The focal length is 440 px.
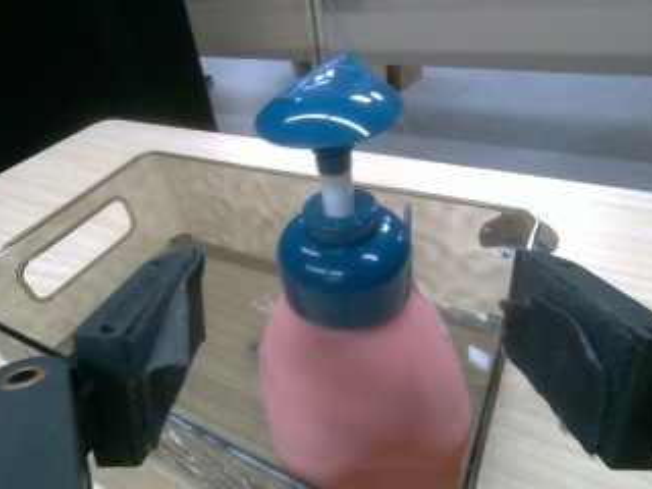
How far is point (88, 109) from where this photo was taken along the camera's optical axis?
1.274 m

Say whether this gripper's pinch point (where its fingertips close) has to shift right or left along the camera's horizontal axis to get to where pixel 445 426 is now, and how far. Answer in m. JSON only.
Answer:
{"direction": "right", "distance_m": 0.031}

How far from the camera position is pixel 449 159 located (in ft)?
5.505

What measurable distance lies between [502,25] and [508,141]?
0.505m

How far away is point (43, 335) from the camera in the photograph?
0.885 ft

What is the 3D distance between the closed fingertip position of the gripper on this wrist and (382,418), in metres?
0.046

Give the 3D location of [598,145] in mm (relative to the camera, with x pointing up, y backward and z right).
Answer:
(359, -1623, 985)

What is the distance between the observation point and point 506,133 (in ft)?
5.811

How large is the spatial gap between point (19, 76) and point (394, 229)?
1.281 metres

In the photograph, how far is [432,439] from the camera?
5.27 inches

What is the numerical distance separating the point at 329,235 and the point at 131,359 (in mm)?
57

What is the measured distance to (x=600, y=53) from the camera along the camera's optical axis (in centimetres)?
127.5

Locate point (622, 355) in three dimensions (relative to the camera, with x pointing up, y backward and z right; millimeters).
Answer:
(-17, -69, 45)

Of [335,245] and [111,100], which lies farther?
[111,100]

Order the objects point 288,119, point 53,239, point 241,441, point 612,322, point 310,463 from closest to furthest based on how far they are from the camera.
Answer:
1. point 612,322
2. point 288,119
3. point 310,463
4. point 241,441
5. point 53,239

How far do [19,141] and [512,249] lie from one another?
125.0 centimetres

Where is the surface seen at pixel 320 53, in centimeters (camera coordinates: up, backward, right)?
(69.0, -159.9, -1.9)

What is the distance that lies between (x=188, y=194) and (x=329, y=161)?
243mm

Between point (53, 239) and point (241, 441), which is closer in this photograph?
point (241, 441)

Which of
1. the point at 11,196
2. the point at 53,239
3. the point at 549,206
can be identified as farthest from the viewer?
the point at 11,196

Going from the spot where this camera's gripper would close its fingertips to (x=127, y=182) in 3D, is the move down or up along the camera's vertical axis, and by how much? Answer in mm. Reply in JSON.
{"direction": "up", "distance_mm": 49}

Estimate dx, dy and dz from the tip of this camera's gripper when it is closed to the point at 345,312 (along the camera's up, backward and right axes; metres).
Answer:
(-0.011, -0.002, -0.001)

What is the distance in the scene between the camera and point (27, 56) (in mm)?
1068

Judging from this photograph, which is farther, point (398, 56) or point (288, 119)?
point (398, 56)

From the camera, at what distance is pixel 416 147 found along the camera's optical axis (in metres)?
1.774

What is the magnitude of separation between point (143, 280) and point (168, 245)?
0.908ft

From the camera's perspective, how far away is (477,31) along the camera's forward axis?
4.492 ft
